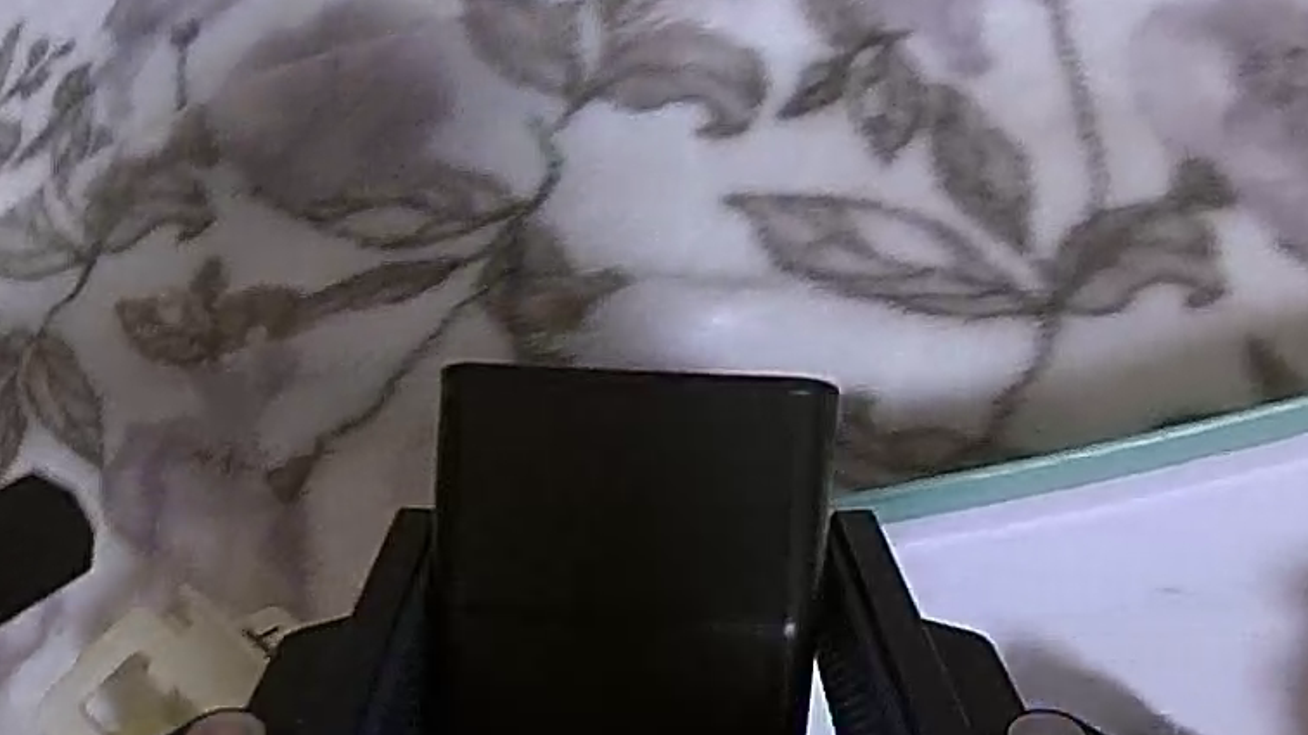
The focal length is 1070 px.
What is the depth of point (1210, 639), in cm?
14.8
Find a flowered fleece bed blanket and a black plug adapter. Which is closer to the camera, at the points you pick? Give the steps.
Flowered fleece bed blanket: pixel (1030, 42), depth: about 20.4 cm
Black plug adapter: pixel (625, 571), depth: about 10.5 cm
Comparison: 10.5 < 20.4
Closer: black plug adapter
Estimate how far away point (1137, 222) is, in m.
0.184
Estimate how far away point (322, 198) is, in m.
0.231
